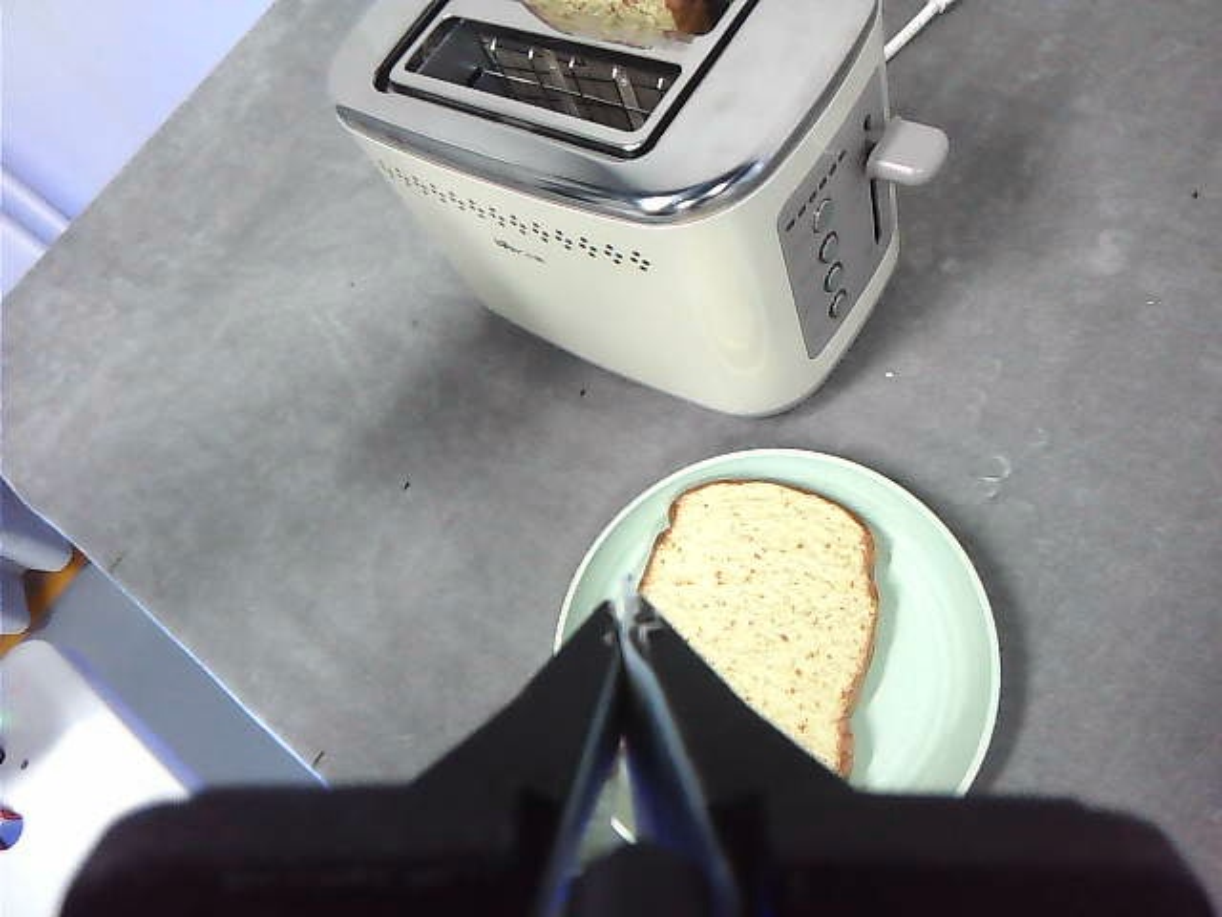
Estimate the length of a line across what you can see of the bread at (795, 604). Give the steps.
Real size ≈ 12.1 cm
Edge pixels: (673, 502), (868, 665)
Apparent size = √((868 - 673)² + (665 - 502)²) = 254 px
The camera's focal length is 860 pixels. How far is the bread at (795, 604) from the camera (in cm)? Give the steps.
Depth = focal length · real size / apparent size = 860 · 12.1 / 254 = 41.0 cm
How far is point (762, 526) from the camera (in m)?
0.42
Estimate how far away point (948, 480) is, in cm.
42.2
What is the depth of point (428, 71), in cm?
40.8
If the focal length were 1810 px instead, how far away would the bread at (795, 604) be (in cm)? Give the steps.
Depth = focal length · real size / apparent size = 1810 · 12.1 / 254 = 86.2 cm
